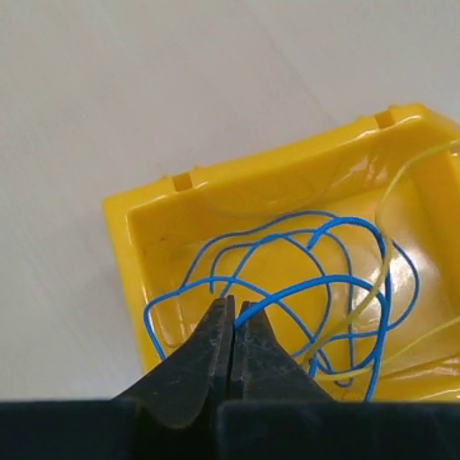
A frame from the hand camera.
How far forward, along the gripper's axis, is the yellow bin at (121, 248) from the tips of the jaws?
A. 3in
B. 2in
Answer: B
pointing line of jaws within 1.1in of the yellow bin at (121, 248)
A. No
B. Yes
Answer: A
